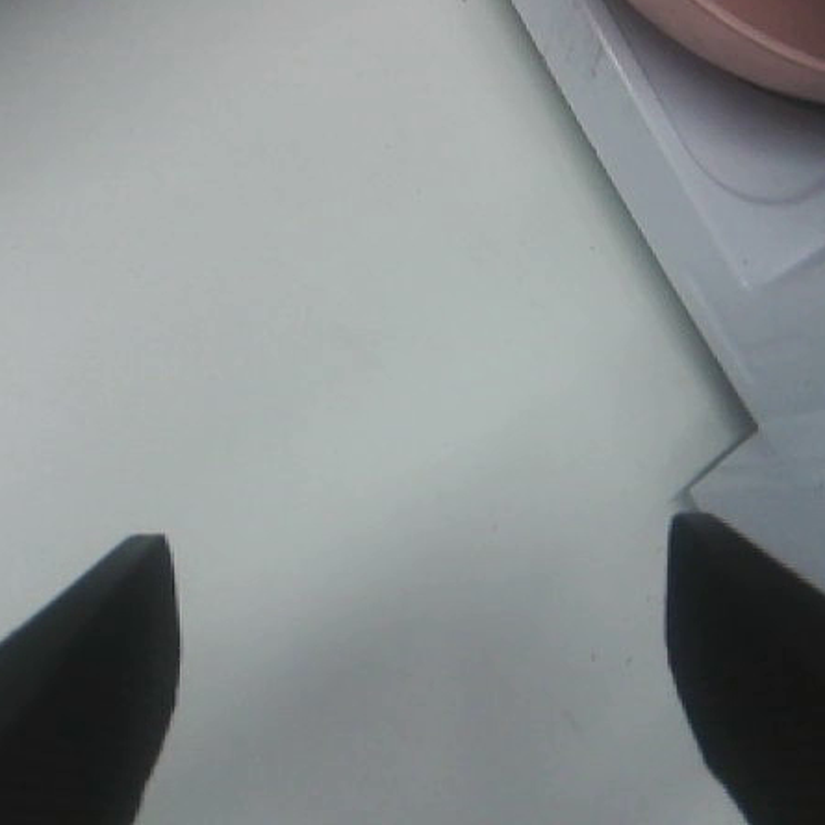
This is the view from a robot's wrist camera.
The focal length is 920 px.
**Is the boxy white microwave oven at <690, 175> located at the right of the gripper, in this picture? True or false?**
true

**How much approach distance remains between the fingertips and the round pink plate at <783, 12>, in mm?**
184

**Quick one: depth of the boxy white microwave oven at <690, 175>, in mm?**
266

**The round pink plate at <783, 12> - right of the hand or not? True or false?**
true

